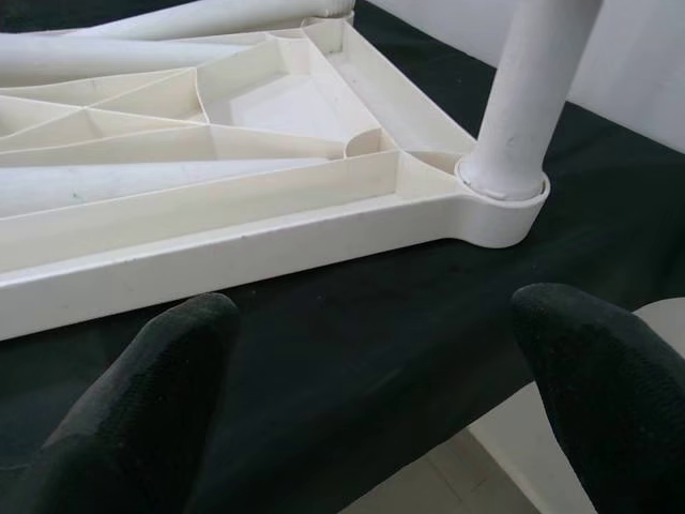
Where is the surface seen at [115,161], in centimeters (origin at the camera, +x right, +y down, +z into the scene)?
(-15.2, -6.0, 28.2)

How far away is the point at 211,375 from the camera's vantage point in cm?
8.2

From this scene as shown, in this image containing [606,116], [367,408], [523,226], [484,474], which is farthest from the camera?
[484,474]

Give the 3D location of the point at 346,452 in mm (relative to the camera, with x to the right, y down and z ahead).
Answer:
(-1, 93, 204)

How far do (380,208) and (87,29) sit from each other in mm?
339

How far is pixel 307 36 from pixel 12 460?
415mm

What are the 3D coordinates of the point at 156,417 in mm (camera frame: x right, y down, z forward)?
(-29, 24, 65)

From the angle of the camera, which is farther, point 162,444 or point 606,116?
point 606,116

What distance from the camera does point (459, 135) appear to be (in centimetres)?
32.1

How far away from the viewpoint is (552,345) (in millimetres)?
83

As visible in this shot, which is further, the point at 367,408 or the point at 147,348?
the point at 367,408

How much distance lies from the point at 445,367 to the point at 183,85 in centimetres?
30.7

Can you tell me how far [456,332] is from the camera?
0.242m

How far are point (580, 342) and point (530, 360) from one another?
0.058ft

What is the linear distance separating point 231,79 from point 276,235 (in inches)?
9.30

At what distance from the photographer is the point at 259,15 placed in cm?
43.3

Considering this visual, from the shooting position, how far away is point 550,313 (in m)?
0.085

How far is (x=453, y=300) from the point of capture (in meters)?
0.254

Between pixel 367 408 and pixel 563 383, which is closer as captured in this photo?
pixel 563 383

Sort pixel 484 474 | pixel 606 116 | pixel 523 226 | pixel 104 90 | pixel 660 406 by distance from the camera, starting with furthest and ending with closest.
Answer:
1. pixel 484 474
2. pixel 606 116
3. pixel 104 90
4. pixel 523 226
5. pixel 660 406

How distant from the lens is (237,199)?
0.877ft

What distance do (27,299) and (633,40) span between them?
0.486 metres

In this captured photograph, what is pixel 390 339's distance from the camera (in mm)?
232
